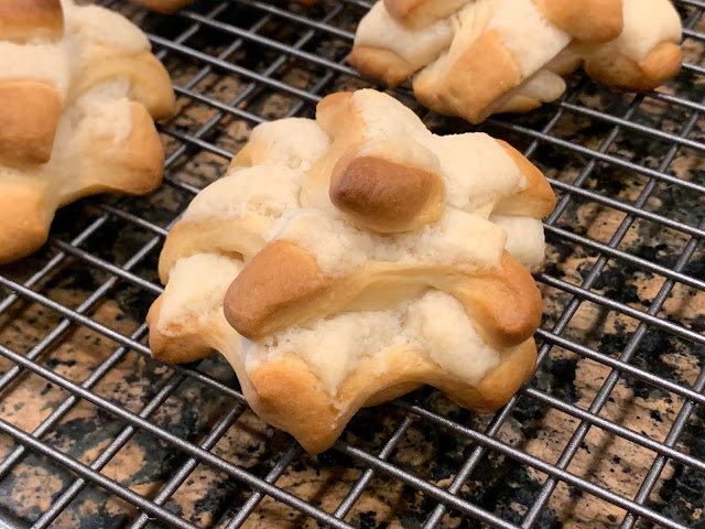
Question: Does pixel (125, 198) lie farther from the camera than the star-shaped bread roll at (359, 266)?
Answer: Yes

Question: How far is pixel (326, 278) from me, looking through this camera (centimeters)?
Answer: 24.9 cm

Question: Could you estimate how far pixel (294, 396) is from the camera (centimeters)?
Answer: 25.0 cm

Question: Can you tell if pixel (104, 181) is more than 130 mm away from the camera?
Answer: Yes

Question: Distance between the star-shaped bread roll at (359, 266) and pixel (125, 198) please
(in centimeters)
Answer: 9.0 cm

